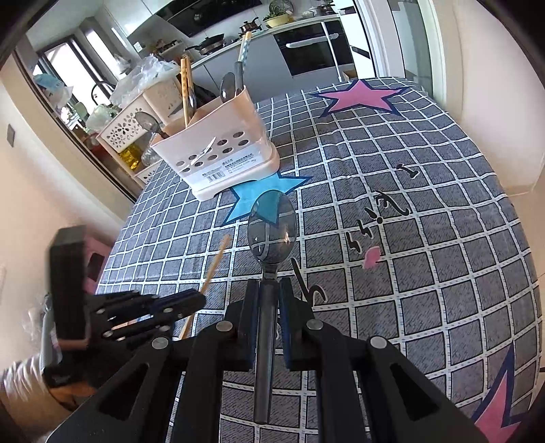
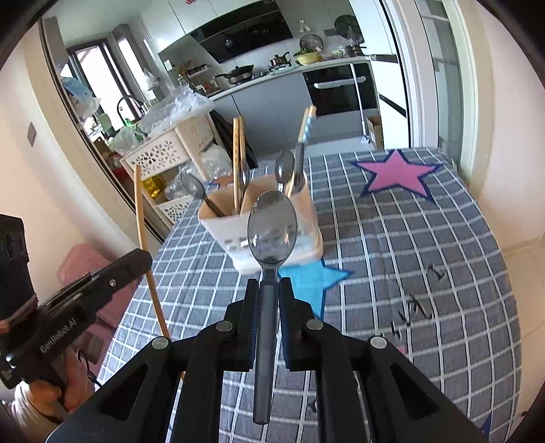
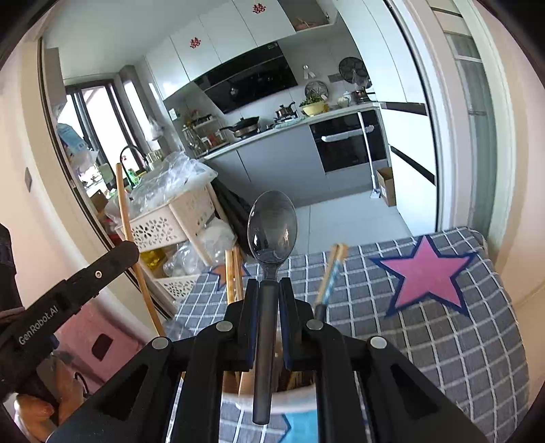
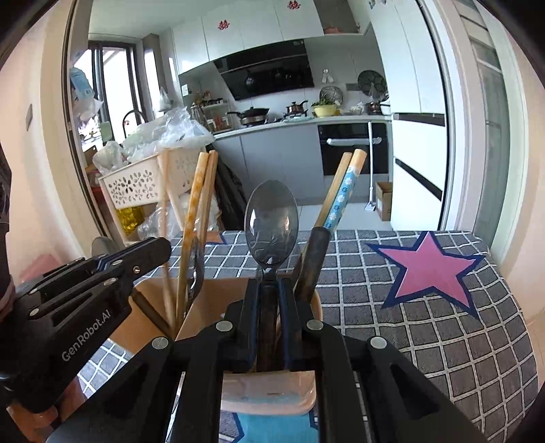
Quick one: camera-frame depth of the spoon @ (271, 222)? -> 13.6 cm
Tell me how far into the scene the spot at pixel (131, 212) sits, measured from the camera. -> 85.6 cm
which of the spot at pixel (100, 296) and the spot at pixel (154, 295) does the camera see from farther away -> The spot at pixel (154, 295)
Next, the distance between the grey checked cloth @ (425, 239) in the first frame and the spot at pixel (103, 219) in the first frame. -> 129.7 cm
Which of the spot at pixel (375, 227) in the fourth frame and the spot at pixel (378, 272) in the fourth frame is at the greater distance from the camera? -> The spot at pixel (375, 227) in the fourth frame
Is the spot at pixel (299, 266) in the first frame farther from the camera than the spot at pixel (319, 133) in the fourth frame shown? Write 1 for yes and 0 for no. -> 0
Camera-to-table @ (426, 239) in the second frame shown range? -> 26.7 cm
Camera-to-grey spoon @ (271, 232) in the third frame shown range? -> 13.4 cm
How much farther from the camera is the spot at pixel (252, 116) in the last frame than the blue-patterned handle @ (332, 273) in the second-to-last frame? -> 159.5 cm
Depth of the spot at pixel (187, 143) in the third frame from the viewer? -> 199.1 cm
